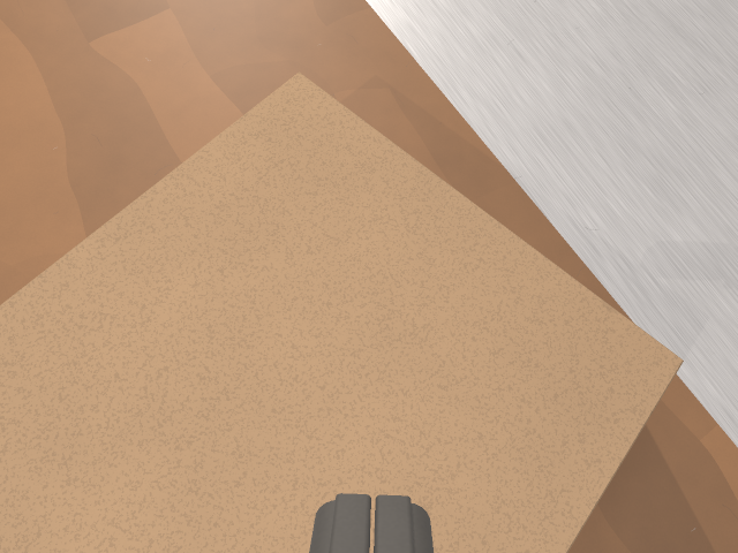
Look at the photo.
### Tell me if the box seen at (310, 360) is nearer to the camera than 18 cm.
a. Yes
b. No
b

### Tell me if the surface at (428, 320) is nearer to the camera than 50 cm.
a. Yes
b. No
a

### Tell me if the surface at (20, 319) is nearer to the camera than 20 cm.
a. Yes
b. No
b

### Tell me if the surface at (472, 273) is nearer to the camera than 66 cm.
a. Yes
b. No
a

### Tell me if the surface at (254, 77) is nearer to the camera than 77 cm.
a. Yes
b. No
a

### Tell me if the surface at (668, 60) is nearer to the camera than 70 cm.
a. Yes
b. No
a

